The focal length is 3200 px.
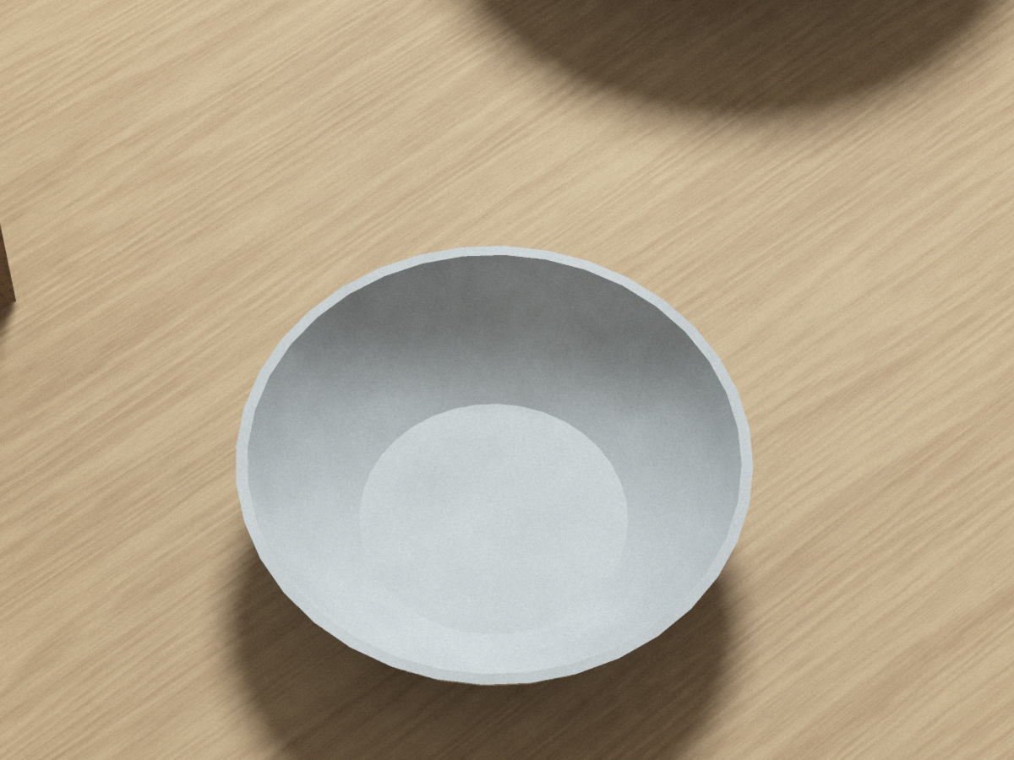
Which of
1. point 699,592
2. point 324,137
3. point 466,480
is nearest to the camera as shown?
point 699,592

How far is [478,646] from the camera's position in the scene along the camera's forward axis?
0.835 metres

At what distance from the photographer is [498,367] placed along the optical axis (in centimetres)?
88.1

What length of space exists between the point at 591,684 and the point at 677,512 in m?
0.052

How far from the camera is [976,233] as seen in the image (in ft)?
3.016

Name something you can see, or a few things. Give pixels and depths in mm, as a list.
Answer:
- bowl [493,465]: 870 mm

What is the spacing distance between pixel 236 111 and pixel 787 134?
162mm

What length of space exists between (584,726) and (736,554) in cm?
6.7

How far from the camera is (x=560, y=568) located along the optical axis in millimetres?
852

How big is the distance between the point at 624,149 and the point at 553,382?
9.0cm

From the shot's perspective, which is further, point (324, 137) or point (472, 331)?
point (324, 137)

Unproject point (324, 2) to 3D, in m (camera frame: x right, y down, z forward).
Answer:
(-0.055, -0.114, 0.964)

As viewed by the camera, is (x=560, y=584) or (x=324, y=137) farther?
(x=324, y=137)

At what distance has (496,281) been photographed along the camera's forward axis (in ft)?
2.870

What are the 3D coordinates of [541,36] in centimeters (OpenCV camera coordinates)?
(1.0, -10.3, 95.8)

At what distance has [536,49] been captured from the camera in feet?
3.134

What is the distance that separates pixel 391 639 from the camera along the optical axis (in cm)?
82.7

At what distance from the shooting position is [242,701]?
0.834 meters
